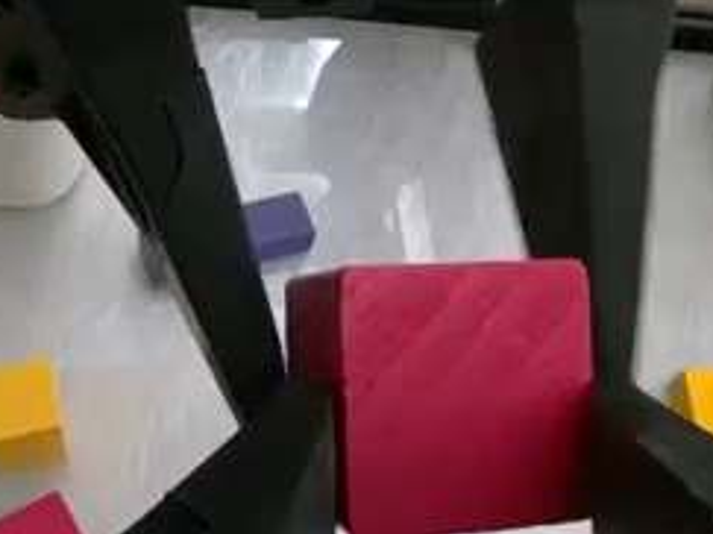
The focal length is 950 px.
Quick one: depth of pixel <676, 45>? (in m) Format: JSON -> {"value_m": 0.570}
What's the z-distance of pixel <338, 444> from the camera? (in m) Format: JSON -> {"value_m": 0.099}
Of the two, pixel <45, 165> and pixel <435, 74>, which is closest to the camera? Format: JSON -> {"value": "pixel <45, 165>"}
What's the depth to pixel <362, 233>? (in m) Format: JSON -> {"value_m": 0.457}
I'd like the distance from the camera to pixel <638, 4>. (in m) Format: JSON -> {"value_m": 0.134}
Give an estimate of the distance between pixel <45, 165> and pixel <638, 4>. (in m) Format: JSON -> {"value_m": 0.322}
